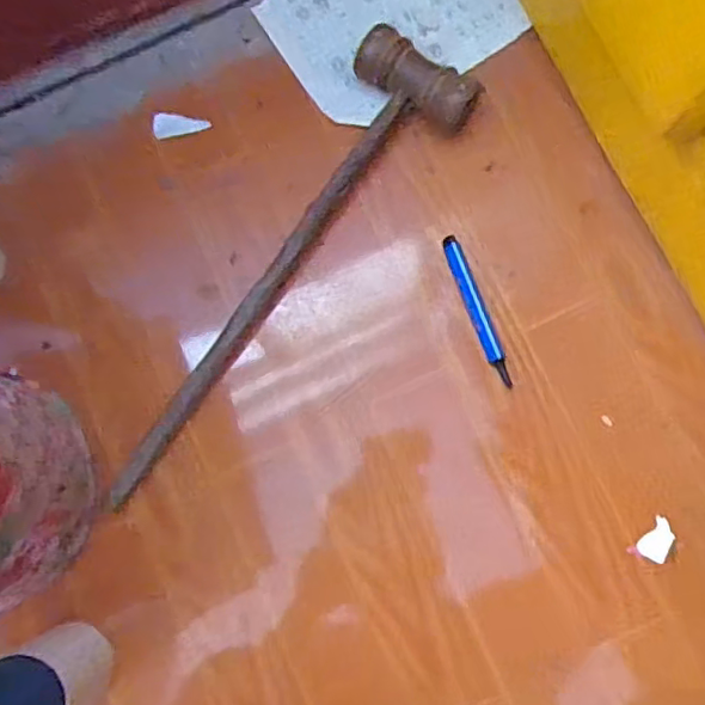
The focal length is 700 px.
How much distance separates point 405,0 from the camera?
0.539m

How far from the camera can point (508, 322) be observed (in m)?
0.500

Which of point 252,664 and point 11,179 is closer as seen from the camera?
point 252,664

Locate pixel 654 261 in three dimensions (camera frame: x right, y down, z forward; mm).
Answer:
(214, -65, 495)

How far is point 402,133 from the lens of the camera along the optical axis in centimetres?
51.7

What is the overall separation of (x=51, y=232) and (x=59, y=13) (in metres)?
0.182

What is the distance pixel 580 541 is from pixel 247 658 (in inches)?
9.52

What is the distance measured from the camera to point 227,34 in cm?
54.0

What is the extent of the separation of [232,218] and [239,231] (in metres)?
0.012

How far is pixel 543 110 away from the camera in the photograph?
513mm

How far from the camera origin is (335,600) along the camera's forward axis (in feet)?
1.586

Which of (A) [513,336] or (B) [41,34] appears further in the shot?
(B) [41,34]

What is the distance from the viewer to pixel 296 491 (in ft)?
1.611

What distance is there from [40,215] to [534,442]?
40.1cm

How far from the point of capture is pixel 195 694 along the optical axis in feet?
1.572

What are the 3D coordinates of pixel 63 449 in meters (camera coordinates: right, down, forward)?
(-0.188, 0.064, 0.456)

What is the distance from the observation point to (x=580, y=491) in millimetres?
479

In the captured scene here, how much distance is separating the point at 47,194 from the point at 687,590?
538 millimetres

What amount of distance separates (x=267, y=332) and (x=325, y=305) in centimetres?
4.6

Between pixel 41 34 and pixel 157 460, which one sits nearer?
pixel 157 460

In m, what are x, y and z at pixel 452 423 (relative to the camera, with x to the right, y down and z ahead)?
(0.070, 0.050, 0.492)
